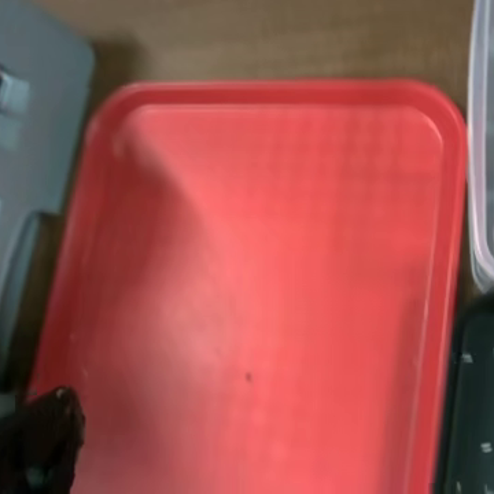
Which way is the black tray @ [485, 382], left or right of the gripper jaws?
right
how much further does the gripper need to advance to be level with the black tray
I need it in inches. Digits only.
5.4
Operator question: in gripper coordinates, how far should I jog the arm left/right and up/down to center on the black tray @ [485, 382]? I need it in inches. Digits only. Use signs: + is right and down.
4.5, 4.5
